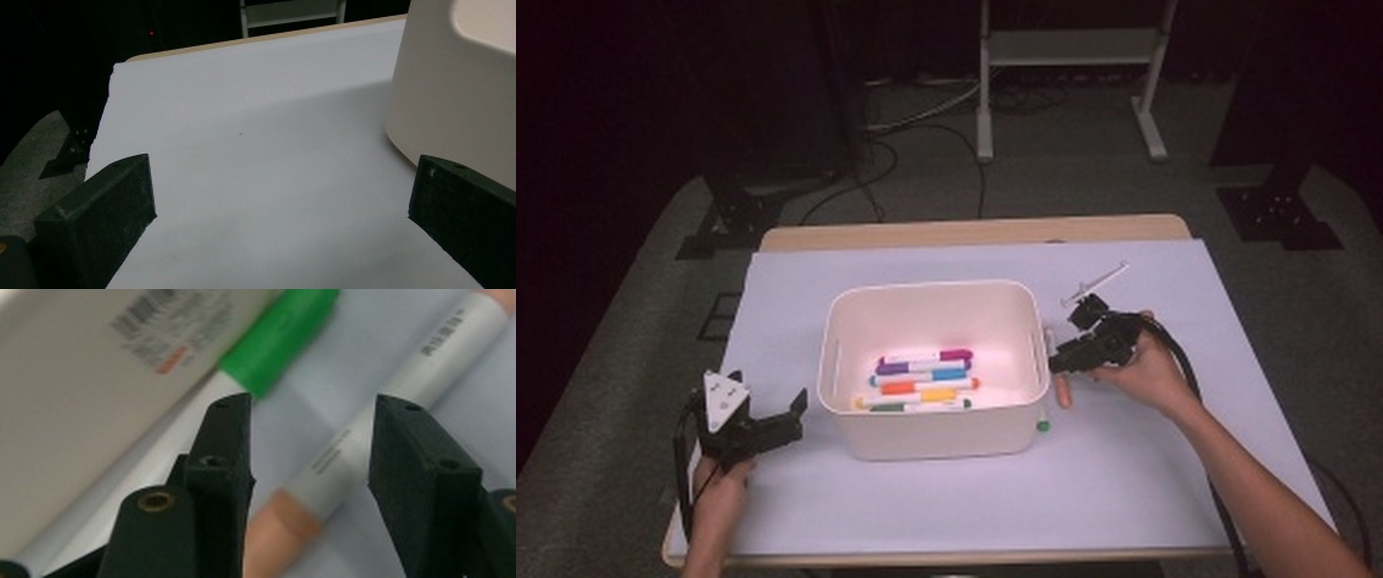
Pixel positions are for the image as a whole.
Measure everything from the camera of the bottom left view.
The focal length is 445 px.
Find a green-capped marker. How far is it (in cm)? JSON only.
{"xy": [280, 330], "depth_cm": 13.5}
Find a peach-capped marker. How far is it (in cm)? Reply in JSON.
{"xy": [437, 353], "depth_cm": 12.7}
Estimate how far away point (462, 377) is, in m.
0.136
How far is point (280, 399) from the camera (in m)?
0.144
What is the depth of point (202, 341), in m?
0.118
